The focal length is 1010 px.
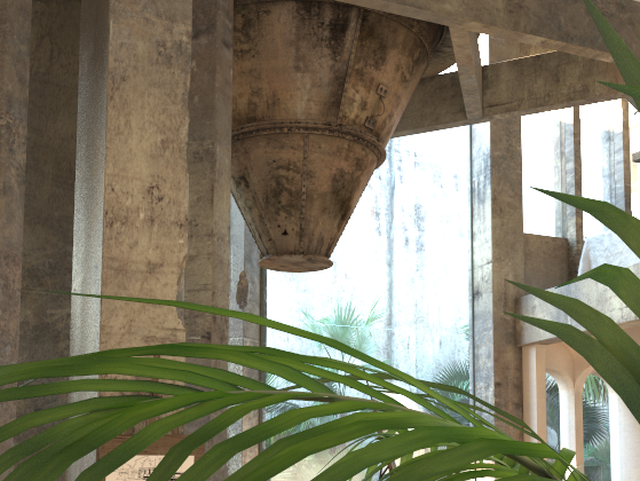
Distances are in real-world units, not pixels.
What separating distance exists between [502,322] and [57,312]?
6.92m

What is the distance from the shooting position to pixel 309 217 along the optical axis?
1076 centimetres

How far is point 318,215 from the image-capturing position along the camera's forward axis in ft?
35.4

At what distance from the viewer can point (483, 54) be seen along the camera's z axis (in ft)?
51.9

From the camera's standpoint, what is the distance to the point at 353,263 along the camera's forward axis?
54.1 meters

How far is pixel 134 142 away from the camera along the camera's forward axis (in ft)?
24.4

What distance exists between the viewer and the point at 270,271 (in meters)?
55.3

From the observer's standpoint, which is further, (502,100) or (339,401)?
(502,100)

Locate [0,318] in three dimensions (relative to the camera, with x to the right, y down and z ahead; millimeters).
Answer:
(-2599, 637, 8150)

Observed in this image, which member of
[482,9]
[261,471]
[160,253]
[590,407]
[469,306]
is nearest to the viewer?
[261,471]

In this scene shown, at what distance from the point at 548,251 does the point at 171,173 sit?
9256 mm

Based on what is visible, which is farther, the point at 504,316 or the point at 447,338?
the point at 447,338

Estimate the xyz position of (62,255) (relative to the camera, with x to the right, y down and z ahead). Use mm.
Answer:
(-2695, 167, 10575)

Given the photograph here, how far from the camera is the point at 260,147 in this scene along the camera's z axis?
10659 mm

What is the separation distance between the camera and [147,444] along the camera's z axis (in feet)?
1.55

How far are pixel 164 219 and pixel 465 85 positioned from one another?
17.2 feet

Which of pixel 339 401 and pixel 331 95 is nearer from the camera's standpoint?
pixel 339 401

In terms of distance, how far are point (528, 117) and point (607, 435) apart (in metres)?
19.9

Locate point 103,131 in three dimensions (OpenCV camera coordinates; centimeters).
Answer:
(-157, -78, 744)

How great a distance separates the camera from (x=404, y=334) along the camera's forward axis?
57542 millimetres

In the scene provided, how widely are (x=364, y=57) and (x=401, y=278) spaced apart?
1881 inches

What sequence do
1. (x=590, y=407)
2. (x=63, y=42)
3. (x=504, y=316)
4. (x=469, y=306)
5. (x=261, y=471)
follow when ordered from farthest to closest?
(x=590, y=407) → (x=469, y=306) → (x=504, y=316) → (x=63, y=42) → (x=261, y=471)

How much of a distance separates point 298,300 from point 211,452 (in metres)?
55.1
